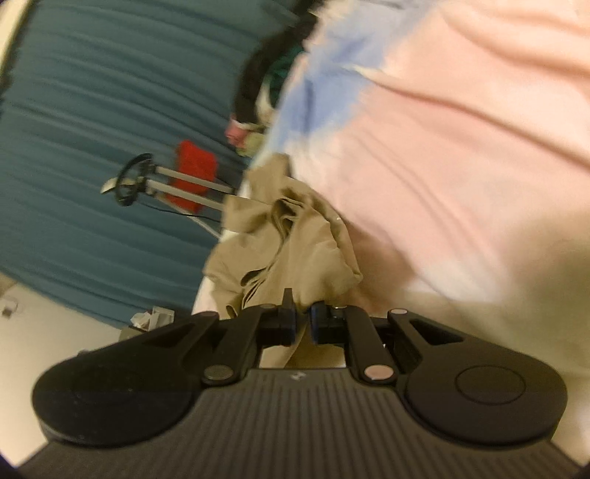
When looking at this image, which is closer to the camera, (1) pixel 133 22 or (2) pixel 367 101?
(2) pixel 367 101

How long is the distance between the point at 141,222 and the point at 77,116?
80.5cm

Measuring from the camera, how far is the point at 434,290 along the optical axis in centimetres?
15.2

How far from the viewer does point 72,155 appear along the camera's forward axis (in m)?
1.193

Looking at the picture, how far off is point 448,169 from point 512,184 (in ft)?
0.165

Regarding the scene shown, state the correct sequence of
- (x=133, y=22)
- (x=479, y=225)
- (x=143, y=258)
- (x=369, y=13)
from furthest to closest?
(x=143, y=258), (x=133, y=22), (x=369, y=13), (x=479, y=225)

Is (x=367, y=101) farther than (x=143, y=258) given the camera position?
No

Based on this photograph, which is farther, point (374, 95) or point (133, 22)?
point (133, 22)

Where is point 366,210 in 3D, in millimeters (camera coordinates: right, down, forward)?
(56, -17, 226)

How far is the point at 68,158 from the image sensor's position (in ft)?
3.915

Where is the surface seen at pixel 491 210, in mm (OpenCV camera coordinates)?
(110, -12, 131)

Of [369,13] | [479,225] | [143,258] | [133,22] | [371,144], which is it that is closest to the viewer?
[479,225]

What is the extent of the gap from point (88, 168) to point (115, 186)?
2.244ft

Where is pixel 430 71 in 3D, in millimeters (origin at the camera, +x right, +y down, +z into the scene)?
(112, -137, 188)

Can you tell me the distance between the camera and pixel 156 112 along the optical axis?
127.6cm

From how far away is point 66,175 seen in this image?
1.231 meters

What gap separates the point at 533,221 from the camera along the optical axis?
10.6 cm

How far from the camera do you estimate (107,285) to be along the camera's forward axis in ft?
5.344

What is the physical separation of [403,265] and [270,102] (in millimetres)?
1032

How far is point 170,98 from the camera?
4.163 ft

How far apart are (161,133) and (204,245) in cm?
77.6

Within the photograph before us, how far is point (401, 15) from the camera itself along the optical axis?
24.0 centimetres

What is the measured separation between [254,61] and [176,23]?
63.9cm
